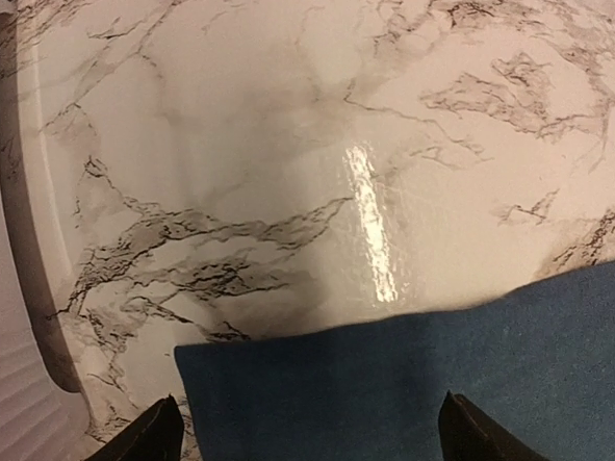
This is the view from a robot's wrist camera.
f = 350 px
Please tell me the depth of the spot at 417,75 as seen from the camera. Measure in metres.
Roughly 0.133 m.
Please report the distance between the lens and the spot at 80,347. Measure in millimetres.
Roughly 140 mm.
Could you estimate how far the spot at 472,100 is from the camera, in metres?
Roughly 0.132 m.
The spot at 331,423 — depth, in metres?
Roughly 0.134 m.
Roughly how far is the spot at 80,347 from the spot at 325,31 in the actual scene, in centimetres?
Roughly 18.5 cm.
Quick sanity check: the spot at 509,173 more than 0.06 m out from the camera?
Yes.
